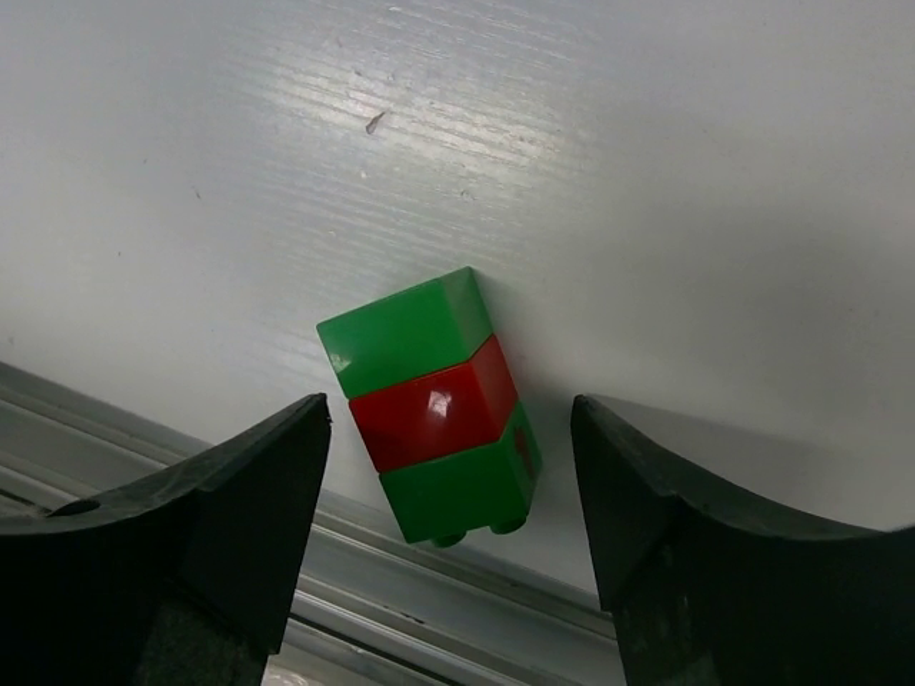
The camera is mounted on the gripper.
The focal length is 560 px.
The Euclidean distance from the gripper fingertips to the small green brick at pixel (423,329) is three centimetres.
